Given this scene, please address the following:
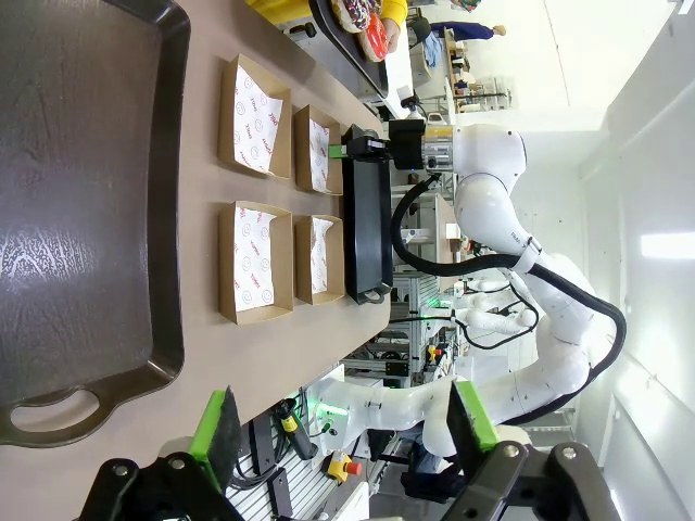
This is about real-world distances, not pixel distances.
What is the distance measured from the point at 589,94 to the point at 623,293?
2232 mm

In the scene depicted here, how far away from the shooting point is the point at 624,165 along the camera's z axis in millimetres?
3062

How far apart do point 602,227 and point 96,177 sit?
14.975 ft

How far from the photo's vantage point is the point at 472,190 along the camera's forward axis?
599mm

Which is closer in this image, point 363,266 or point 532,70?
point 363,266

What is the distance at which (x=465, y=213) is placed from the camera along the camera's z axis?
604 mm

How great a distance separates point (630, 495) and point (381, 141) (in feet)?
11.96

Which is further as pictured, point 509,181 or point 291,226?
point 509,181

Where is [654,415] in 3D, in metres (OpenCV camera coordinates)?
(2.431, 1.180, 2.261)

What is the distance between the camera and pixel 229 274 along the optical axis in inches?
17.63

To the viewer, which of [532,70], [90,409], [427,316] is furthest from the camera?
[532,70]

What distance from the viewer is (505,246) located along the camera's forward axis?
58.9 cm

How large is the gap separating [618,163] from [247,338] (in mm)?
4111

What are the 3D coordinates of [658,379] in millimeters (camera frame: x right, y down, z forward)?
(2455, 893, 2306)

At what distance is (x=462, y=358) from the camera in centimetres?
264.6

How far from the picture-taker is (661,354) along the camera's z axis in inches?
91.30

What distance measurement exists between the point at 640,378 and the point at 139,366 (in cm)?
368.2

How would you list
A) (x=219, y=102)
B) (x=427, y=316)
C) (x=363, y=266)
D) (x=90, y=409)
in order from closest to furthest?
1. (x=90, y=409)
2. (x=219, y=102)
3. (x=363, y=266)
4. (x=427, y=316)

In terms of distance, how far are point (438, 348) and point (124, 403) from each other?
2.58 metres

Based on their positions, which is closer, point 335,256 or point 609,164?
point 335,256

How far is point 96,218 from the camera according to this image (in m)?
0.29

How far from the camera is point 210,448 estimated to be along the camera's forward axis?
10.2 centimetres

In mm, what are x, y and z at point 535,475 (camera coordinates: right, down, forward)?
(48, 53, 81)
